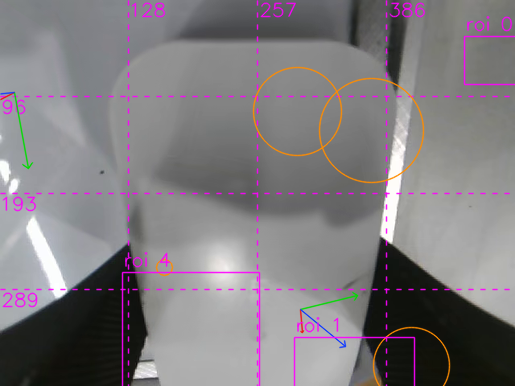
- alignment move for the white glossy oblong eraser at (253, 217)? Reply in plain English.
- The offset is 0 centimeters to the left and 3 centimeters up.
